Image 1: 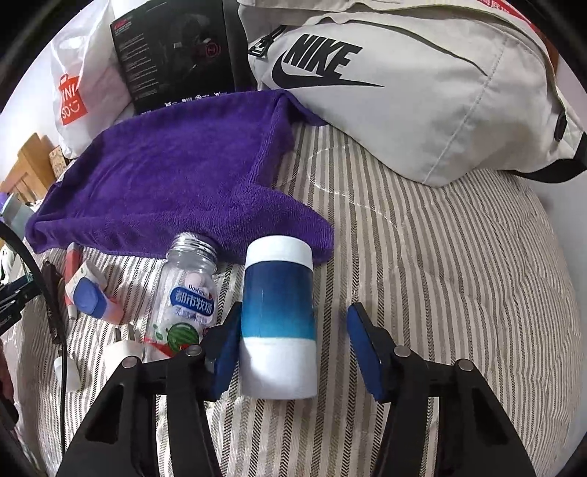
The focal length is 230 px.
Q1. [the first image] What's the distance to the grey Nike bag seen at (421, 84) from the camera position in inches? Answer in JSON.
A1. {"result_in": 4.3}

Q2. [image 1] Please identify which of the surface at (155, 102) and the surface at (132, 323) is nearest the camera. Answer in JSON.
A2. {"result": "surface at (132, 323)"}

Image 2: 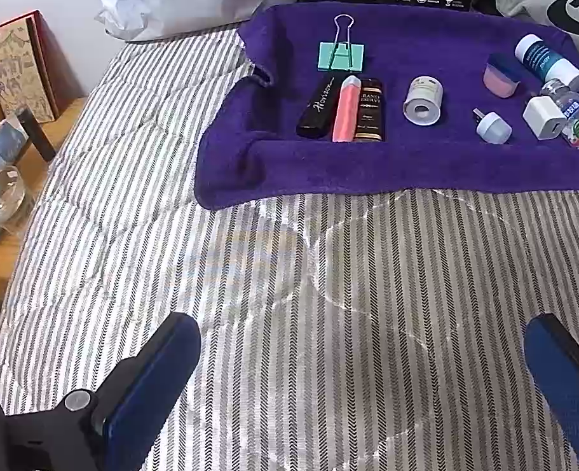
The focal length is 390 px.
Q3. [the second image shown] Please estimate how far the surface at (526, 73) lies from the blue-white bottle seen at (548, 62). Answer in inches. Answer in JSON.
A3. {"result_in": 1.3}

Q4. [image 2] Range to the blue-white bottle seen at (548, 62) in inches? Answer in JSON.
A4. {"result_in": 11.5}

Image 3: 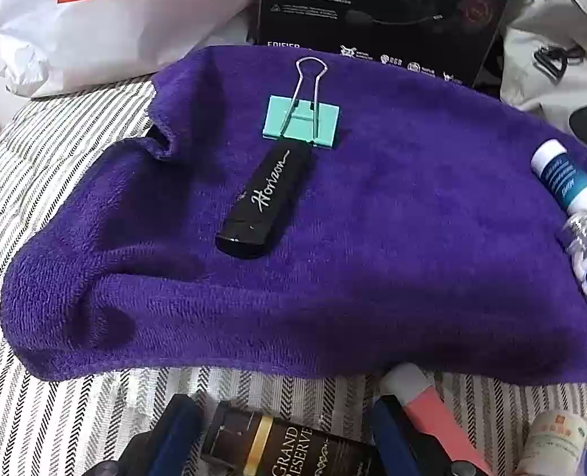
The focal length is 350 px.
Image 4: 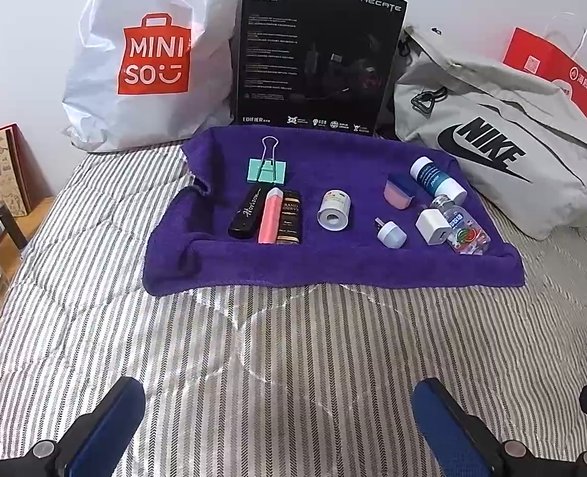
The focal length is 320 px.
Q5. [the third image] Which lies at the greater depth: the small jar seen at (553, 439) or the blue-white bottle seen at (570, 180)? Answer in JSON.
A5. {"result": "blue-white bottle"}

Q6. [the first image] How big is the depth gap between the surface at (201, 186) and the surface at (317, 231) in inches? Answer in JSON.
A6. {"result_in": 1.8}

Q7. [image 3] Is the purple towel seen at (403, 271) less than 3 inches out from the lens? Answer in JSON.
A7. {"result": false}

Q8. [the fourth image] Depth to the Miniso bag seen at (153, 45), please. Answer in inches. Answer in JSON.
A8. {"result_in": 11.5}

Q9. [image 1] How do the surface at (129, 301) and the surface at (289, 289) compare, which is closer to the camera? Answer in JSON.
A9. {"result": "surface at (289, 289)"}

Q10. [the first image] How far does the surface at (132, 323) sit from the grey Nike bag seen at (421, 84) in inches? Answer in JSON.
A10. {"result_in": 10.3}

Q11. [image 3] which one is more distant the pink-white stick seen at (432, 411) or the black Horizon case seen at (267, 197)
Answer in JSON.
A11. {"result": "black Horizon case"}

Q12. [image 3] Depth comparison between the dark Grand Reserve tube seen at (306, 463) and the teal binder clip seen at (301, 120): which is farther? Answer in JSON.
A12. {"result": "teal binder clip"}

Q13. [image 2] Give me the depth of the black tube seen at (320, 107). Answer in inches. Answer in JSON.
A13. {"result_in": 11.7}

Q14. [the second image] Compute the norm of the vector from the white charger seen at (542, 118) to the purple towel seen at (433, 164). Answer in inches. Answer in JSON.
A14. {"result_in": 4.7}

